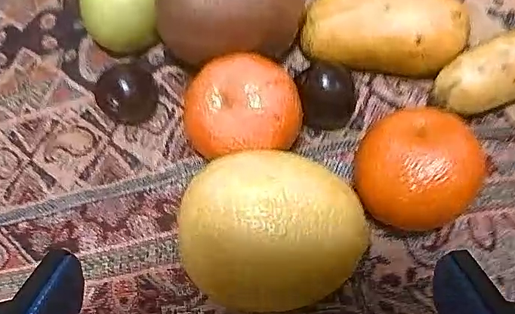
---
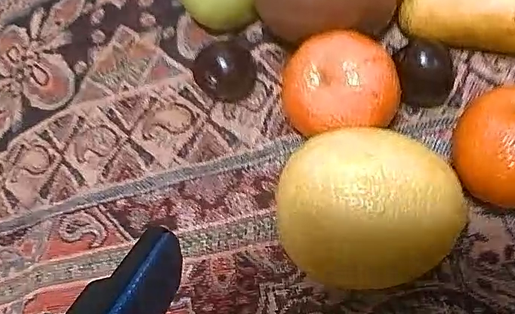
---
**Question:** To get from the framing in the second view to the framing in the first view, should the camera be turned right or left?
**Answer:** right

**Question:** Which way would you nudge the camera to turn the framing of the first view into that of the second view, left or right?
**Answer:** left

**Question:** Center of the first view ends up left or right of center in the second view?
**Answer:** right

